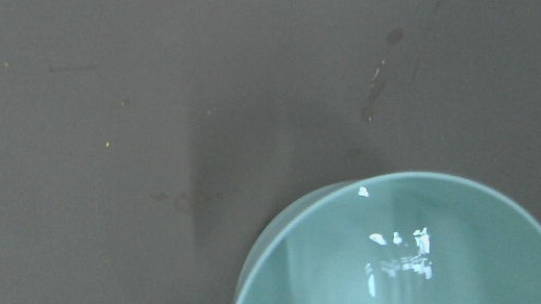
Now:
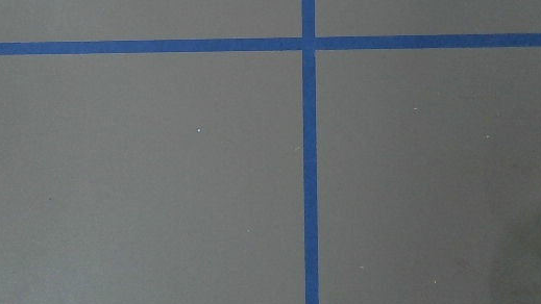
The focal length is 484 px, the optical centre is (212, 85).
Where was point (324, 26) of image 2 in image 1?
out of view
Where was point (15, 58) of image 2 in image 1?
out of view
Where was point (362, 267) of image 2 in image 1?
out of view
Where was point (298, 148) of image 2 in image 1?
out of view
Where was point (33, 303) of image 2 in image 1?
out of view
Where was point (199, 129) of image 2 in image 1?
out of view
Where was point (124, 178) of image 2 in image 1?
out of view
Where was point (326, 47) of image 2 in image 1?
out of view
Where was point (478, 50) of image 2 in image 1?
out of view
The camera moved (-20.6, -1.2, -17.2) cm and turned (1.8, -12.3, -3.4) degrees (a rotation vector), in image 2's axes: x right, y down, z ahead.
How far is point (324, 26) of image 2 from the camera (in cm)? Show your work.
Match in image 1: out of view, so can't triangulate
Estimated depth ≈ 37.5 cm
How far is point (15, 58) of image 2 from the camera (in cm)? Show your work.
Match in image 1: out of view, so can't triangulate
Estimated depth ≈ 39.9 cm
